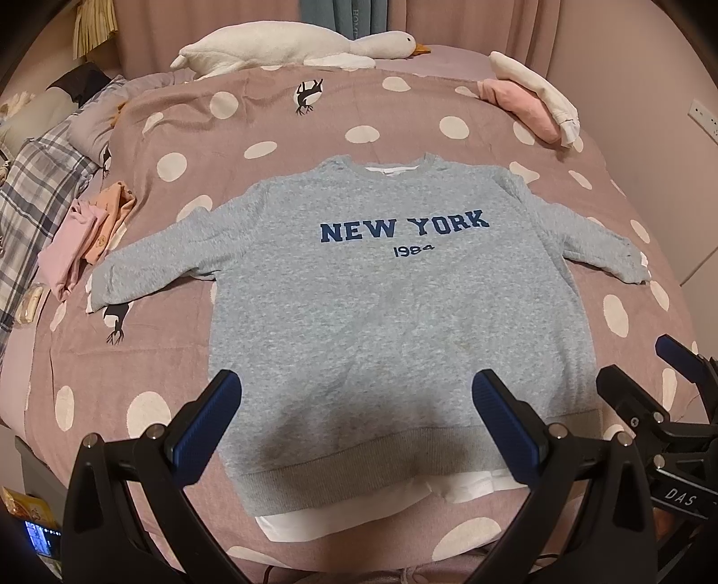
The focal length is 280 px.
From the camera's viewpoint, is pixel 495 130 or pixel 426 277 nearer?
pixel 426 277

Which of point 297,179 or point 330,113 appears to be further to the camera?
point 330,113

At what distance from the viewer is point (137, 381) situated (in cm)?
22.3

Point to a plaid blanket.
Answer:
(31,188)

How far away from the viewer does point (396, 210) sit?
35.4 centimetres

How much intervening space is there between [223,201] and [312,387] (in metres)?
0.326

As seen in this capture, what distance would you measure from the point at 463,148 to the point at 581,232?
274 millimetres

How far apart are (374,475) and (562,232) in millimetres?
406

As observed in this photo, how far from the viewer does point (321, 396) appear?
21.8 centimetres

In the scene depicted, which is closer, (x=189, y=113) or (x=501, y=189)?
(x=501, y=189)

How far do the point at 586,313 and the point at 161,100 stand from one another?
0.894 metres

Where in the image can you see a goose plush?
[287, 47]

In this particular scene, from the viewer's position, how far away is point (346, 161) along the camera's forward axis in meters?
0.399

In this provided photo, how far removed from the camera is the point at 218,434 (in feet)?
0.263

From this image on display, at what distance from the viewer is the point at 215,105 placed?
1.430 ft

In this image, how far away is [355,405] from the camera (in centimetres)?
21.3

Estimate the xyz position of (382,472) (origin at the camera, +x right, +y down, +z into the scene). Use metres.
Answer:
(0.017, 0.135, 0.177)

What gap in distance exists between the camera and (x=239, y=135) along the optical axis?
0.473 meters

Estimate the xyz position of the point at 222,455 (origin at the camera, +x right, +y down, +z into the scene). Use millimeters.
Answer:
(-116, 136, 181)
